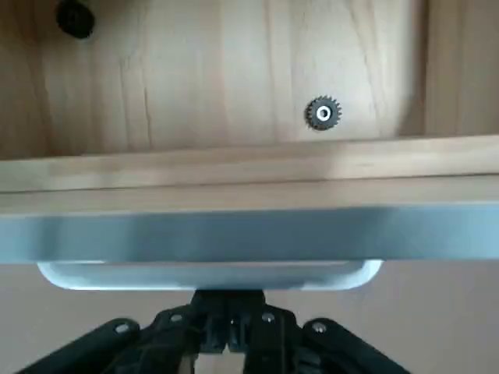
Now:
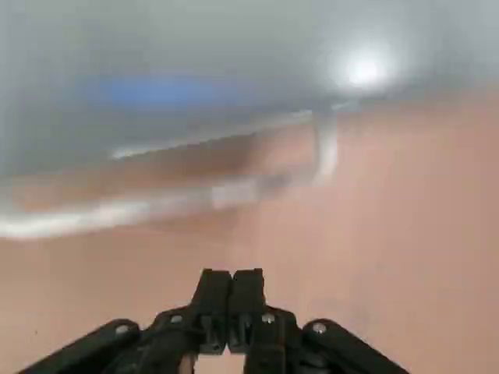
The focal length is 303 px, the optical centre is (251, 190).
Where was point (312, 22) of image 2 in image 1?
out of view
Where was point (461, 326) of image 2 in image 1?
[458, 317]
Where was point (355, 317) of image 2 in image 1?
[350, 292]
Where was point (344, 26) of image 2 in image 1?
out of view
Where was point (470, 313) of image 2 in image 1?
[469, 304]
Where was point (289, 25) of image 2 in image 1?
out of view
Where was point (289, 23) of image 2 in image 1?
out of view
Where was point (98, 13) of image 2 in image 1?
out of view
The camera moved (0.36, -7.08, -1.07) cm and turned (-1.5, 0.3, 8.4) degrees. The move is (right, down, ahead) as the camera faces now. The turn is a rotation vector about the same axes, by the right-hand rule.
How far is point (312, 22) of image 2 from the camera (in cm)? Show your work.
Same point in image 1: out of view, so can't triangulate
Depth by eye ~ 34.6 cm
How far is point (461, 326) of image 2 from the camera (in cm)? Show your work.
Same point in image 1: (458, 317)
Lens distortion: small
With the camera's turn undone = (458, 317) rotated by (1.5, -0.3, -8.4) degrees = (469, 276)
Parallax in y = 276 - 326 = -50 px
Pixels from centre = 276 - 190 = 86 px
Depth = (focal length * move down - pixels from centre * move ahead) / parallax = (303 * (-7.08) - 86 * (-1.07)) / (-50) = (-2145.24 - (-92.02)) / (-50) = -2053.22 / (-50) = 41.1 cm
